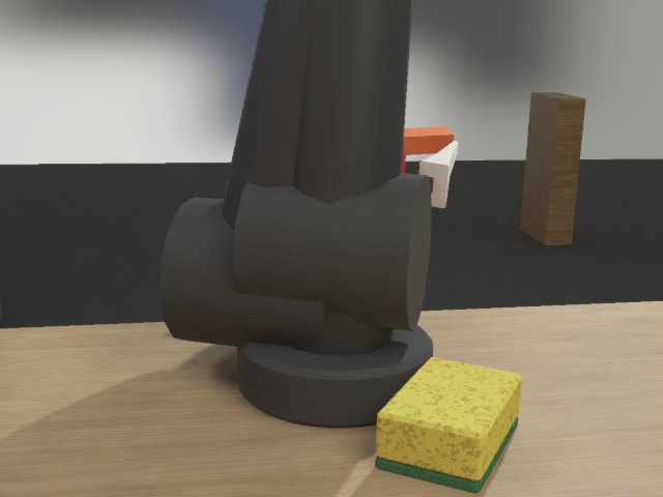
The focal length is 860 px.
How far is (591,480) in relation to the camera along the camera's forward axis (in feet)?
1.434

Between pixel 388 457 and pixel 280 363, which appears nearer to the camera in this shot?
pixel 388 457

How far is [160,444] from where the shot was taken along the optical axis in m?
0.463

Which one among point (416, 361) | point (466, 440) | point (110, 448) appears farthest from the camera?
point (416, 361)

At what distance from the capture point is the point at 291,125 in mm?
483

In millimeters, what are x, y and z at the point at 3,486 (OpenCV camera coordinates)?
(-159, 115, 419)

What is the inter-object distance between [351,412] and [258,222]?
11.8 centimetres

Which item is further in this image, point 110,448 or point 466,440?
point 110,448

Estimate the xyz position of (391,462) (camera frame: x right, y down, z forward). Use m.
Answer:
(0.030, 0.109, 0.439)

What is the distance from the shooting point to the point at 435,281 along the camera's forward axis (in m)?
2.828

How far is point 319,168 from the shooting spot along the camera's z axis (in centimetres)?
47.7

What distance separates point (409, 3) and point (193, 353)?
270 mm

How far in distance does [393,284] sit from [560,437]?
129 millimetres

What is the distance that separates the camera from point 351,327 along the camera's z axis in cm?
49.3

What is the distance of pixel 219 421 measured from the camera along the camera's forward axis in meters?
0.490

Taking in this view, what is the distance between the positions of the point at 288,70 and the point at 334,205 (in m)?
0.079

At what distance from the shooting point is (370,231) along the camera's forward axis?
466 mm
